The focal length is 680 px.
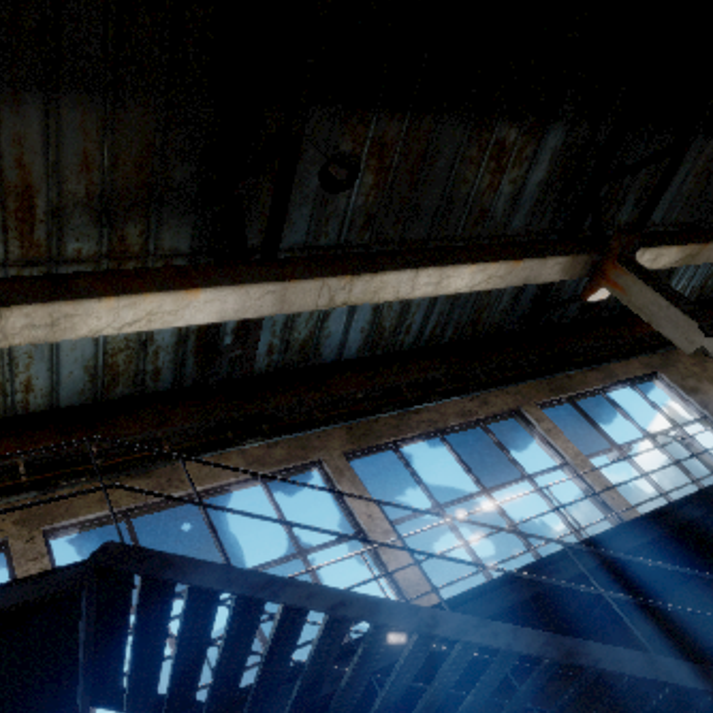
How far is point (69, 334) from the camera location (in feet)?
21.9

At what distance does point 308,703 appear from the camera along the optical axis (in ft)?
12.0

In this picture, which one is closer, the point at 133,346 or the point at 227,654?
the point at 227,654

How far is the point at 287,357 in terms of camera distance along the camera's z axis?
11109 millimetres

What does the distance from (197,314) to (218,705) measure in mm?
4410

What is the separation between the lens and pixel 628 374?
13896 millimetres

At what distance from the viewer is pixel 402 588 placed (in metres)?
8.64

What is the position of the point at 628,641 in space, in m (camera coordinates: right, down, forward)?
(3.49, 3.64, 8.85)

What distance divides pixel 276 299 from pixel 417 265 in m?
2.00

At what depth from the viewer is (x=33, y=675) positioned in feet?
10.7

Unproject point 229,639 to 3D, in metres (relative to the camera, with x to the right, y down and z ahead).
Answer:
(-0.60, 1.32, 3.24)

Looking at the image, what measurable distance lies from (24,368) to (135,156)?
314 cm

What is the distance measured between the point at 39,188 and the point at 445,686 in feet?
21.5

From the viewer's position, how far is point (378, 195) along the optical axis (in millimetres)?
9909

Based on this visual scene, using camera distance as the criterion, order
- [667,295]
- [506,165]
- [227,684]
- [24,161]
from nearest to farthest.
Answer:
[227,684]
[24,161]
[667,295]
[506,165]

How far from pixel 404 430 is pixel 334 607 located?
7.85m

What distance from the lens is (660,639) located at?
9003 millimetres

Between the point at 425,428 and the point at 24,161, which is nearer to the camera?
the point at 24,161

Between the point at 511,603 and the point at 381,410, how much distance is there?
5.28 meters

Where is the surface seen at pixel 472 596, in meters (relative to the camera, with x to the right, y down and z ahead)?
(0.97, 1.99, 5.74)

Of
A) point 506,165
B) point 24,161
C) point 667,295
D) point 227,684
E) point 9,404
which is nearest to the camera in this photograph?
point 227,684

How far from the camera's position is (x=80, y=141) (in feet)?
24.0
